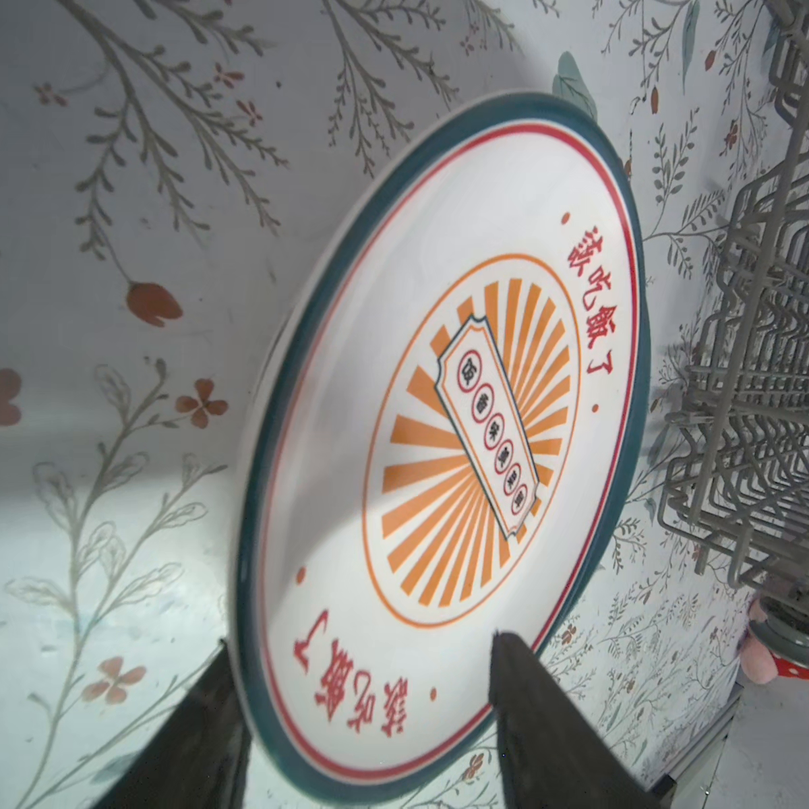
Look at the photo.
[INFO] axial distance tip to the lettered round plate seen at (447, 425): 6 centimeters.
[INFO] the lettered round plate seen at (447, 425) lateral side: Right.
[INFO] EE vertical move in image to aim at the lettered round plate seen at (447, 425): Up.
